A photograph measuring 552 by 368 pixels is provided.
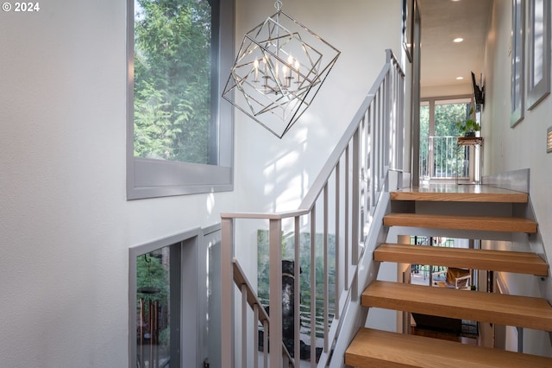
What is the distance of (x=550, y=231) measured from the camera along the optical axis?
167 centimetres

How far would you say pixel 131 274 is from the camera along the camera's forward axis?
86.6 inches

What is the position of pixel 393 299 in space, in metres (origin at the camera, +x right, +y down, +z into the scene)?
(0.55, 0.53, 1.76)

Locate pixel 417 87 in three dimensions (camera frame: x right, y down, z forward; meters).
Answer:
(1.61, -1.09, 4.32)

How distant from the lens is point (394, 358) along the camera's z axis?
59.8 inches

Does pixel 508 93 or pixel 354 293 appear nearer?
pixel 354 293

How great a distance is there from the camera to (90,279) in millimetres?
1901

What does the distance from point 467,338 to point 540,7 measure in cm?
721

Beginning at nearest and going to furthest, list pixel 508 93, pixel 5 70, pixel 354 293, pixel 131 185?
1. pixel 5 70
2. pixel 354 293
3. pixel 131 185
4. pixel 508 93

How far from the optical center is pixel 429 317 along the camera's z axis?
770 cm

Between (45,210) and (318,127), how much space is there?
7.81 ft

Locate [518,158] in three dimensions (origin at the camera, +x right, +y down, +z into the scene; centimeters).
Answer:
(169, -18, 265)

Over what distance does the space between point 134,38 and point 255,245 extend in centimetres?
215

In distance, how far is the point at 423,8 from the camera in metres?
5.16

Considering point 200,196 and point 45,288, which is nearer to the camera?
point 45,288

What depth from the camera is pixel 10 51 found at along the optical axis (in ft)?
4.86

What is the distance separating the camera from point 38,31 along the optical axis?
1.61m

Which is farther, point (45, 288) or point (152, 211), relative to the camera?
point (152, 211)

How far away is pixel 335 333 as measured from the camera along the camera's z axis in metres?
1.61

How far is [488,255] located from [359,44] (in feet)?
7.02

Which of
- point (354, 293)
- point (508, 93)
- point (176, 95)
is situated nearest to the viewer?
point (354, 293)

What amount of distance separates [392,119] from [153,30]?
177cm

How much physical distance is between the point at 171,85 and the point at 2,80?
1.39 meters
